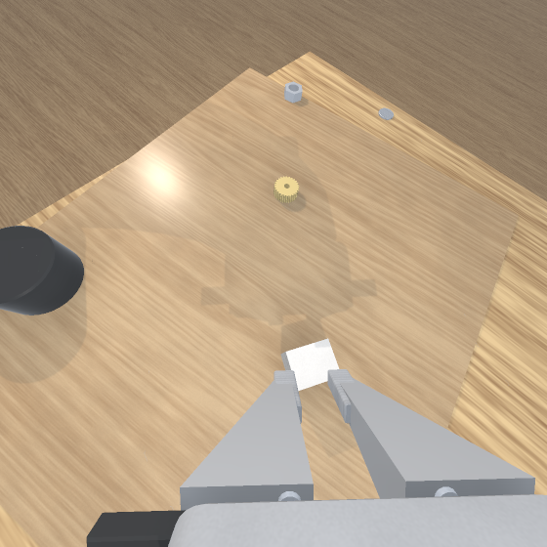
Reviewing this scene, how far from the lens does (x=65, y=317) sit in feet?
0.59

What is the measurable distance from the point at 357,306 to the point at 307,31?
2222 millimetres

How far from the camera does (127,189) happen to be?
224 millimetres

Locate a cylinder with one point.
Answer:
(36, 272)

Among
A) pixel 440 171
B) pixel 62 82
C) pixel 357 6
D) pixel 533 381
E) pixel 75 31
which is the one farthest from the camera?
pixel 357 6

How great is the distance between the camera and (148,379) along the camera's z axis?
17.0 centimetres

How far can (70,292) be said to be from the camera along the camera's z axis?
18.1 cm

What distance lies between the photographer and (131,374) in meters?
0.17

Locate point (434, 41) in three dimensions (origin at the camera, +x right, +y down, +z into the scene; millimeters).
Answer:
(1156, -1669, 1768)

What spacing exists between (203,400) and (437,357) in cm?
18.0

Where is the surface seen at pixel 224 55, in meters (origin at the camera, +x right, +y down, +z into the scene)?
(-0.299, -1.324, 1.491)

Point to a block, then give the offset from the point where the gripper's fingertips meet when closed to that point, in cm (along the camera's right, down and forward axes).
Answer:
(311, 363), offset (0.5, 0.4, 3.0)

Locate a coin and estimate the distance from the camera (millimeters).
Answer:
[386,113], 296 millimeters

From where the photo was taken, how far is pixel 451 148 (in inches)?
11.29

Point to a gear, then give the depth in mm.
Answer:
[285,189], 228 mm

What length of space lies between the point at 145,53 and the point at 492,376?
2.06m

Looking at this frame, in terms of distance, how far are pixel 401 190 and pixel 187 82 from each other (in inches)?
63.31

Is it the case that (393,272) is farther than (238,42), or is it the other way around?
(238,42)

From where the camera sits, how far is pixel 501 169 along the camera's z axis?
4.409ft

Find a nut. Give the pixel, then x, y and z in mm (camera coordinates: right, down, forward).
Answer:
(293, 92), at (23, -206, 280)

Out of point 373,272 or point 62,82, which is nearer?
point 373,272

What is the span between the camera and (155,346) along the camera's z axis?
0.18 metres
